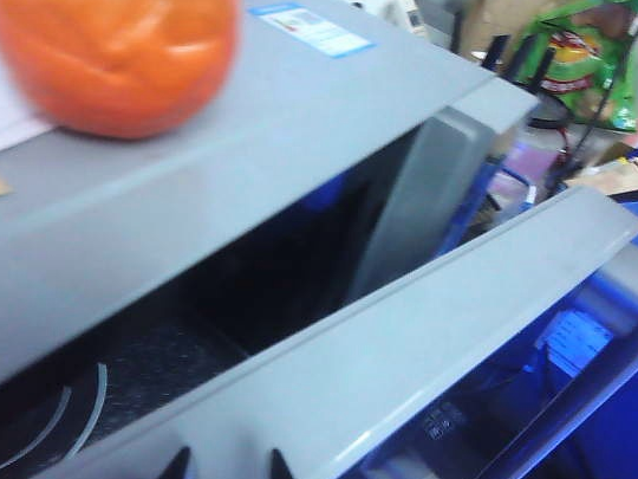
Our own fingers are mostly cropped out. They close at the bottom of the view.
What horizontal-and-vertical displacement aligns the gripper with the glossy orange?
A) 34 millimetres to the left, 56 millimetres down
B) 34 millimetres to the left, 56 millimetres up
C) 34 millimetres to the right, 56 millimetres down
D) 34 millimetres to the right, 56 millimetres up
B
Along the direction of approach, how far does the glossy orange lie ahead of the tips?
A) 128 millimetres
B) 81 millimetres
B
